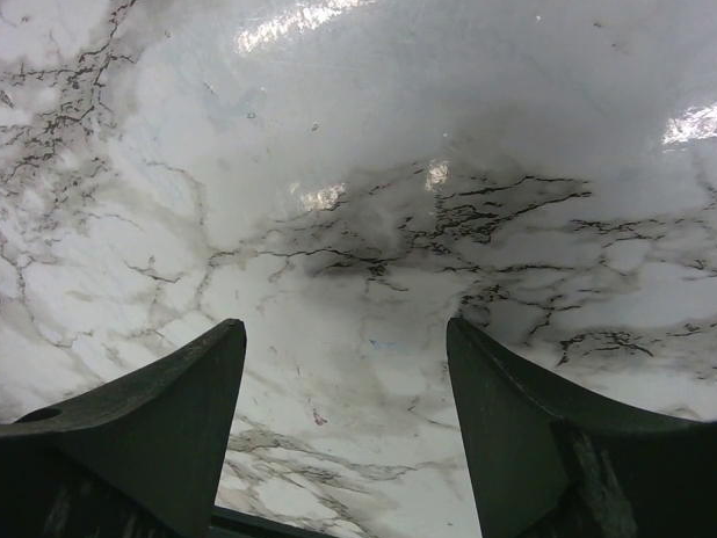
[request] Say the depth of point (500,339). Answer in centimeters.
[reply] approx. 14.6 centimeters
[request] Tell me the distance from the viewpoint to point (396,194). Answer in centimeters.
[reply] approx. 13.2 centimeters
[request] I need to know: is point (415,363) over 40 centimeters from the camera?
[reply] no
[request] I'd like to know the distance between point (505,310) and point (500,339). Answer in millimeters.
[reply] approx. 12 millimeters
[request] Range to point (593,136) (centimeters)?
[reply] approx. 10.4 centimeters
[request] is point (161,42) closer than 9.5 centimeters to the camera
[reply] no
